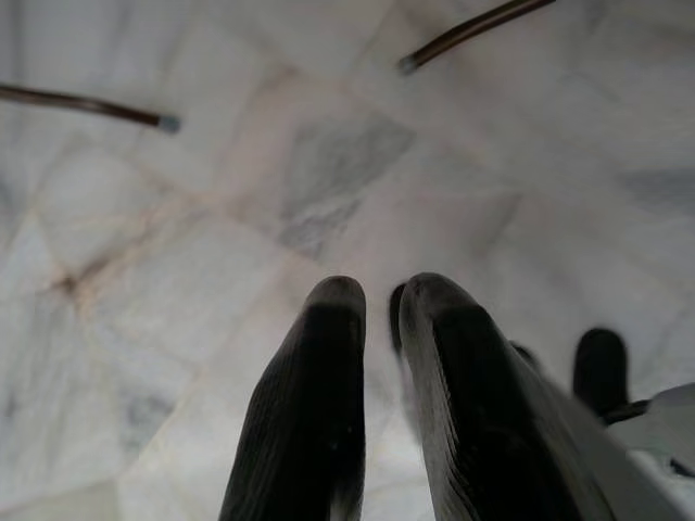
Looking at this photo, what's the depth of the spot at pixel (50,52)?
a) 15.4 centimetres
b) 27.0 centimetres
c) 83.2 centimetres
d) 47.4 centimetres
c
Looking at this photo, what's the depth of the spot at pixel (470,190)?
a) 67.4 centimetres
b) 132.4 centimetres
a
Looking at this photo, what's the depth of the spot at pixel (23,455)?
a) 70.8 centimetres
b) 47.1 centimetres
a
Looking at this photo, what's the depth of the spot at pixel (218,211)?
a) 24.4 centimetres
b) 14.4 centimetres
c) 70.3 centimetres
d) 41.4 centimetres
c
Looking at this photo, what's the depth of the spot at pixel (171,22)?
a) 141.2 centimetres
b) 81.6 centimetres
c) 422.7 centimetres
d) 244.3 centimetres
b
